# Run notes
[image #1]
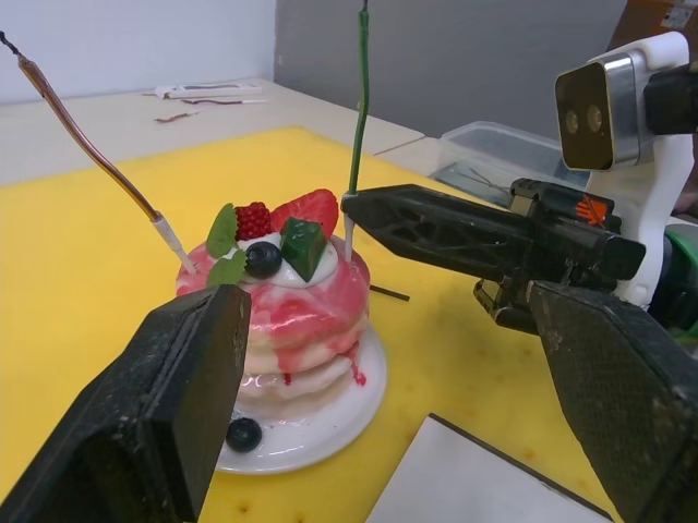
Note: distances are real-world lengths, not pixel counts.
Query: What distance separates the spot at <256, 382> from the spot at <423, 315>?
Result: about 12.8cm
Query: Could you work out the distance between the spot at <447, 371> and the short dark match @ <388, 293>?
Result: about 6.7cm
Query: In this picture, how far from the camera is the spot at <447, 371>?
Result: about 23.1cm
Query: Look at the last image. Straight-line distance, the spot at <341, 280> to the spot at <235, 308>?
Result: about 8.7cm
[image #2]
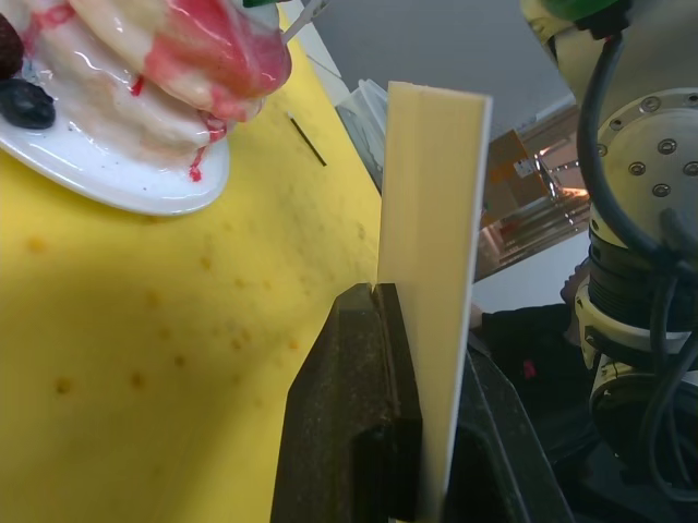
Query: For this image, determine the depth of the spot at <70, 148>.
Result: about 12.5cm
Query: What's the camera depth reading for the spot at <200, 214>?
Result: about 18.0cm
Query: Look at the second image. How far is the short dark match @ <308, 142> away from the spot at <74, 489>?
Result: about 26.8cm
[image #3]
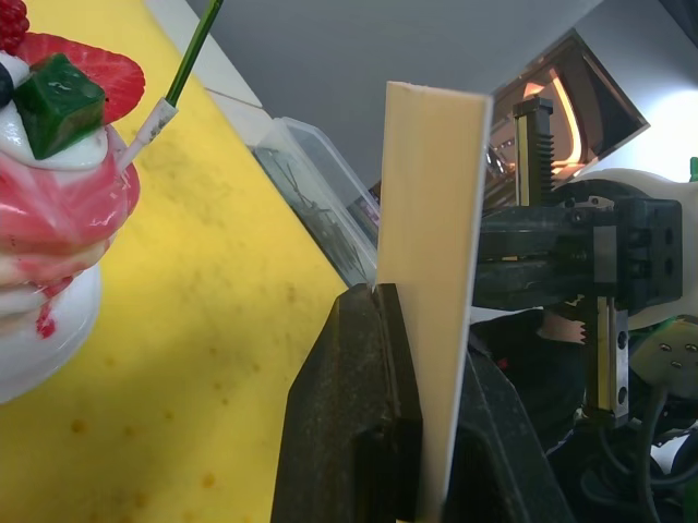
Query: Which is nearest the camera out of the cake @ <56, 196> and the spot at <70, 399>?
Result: the cake @ <56, 196>
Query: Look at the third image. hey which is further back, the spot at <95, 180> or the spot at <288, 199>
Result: the spot at <288, 199>
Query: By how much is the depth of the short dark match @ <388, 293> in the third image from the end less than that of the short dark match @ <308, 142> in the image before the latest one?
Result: 4.3cm
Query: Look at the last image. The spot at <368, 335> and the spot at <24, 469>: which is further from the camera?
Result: the spot at <24, 469>
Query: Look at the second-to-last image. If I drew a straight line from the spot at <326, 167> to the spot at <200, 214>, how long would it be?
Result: about 16.8cm
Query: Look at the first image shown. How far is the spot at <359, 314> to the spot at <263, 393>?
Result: about 4.9cm
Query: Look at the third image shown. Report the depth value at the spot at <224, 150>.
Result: about 36.0cm
